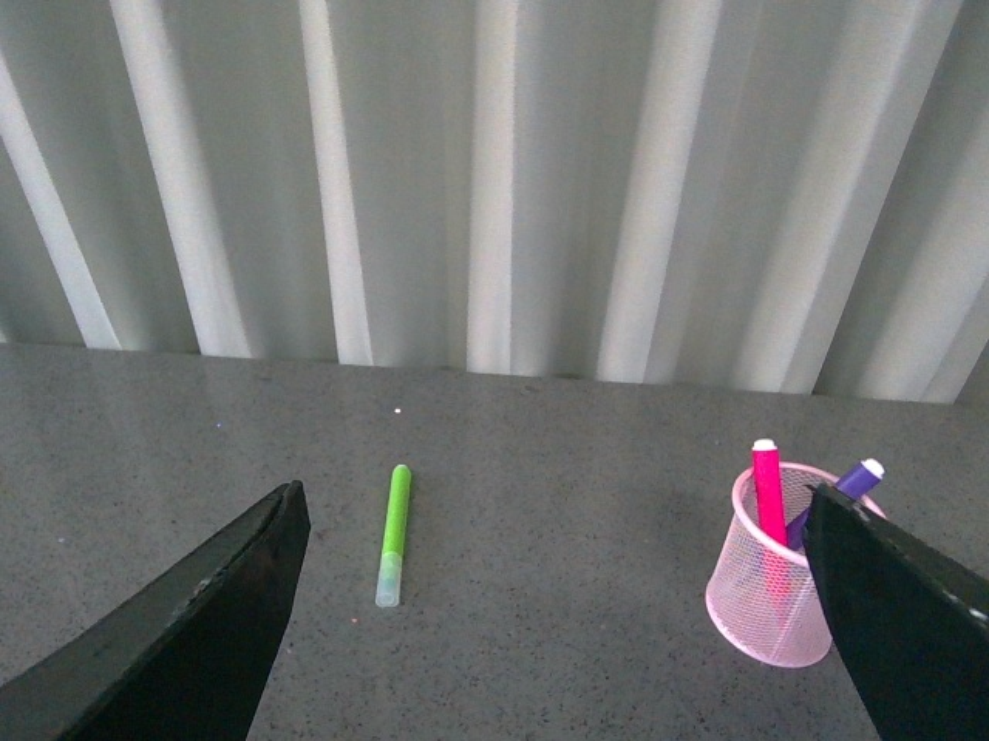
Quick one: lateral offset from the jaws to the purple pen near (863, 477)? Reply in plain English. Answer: The left/right displacement of the purple pen near (863, 477) relative to the tool tip is 19.3cm right.
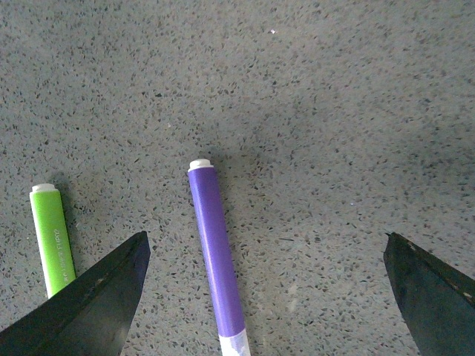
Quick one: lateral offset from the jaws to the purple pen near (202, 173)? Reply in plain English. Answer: The left/right displacement of the purple pen near (202, 173) relative to the tool tip is 2.8cm left.
